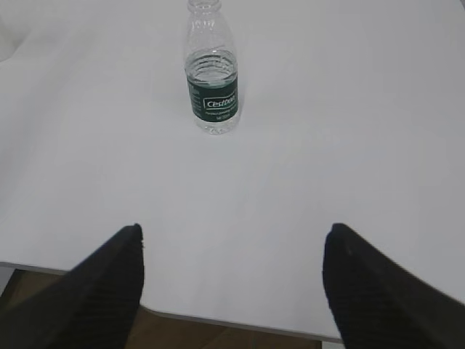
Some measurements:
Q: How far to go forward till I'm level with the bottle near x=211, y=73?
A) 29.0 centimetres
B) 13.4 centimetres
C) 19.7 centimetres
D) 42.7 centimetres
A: A
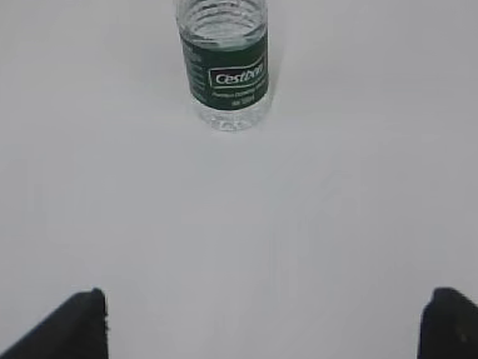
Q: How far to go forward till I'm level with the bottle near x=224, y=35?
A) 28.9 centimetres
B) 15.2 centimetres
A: A
